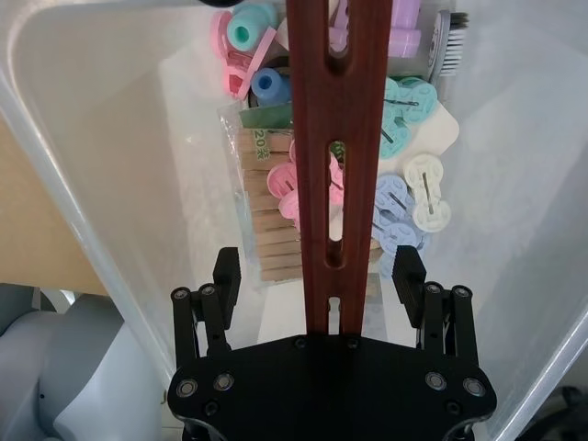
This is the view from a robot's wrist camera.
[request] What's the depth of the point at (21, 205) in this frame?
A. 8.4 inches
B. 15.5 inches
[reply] B
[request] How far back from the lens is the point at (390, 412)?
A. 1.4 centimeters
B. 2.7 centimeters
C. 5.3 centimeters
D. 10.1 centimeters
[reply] D
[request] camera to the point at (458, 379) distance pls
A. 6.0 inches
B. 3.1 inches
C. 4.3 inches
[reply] C
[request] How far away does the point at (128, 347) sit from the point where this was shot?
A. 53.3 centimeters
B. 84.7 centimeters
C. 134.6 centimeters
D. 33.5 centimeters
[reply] A
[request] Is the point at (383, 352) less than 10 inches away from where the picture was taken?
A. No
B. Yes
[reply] B
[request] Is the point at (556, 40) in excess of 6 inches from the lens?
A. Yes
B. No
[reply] A
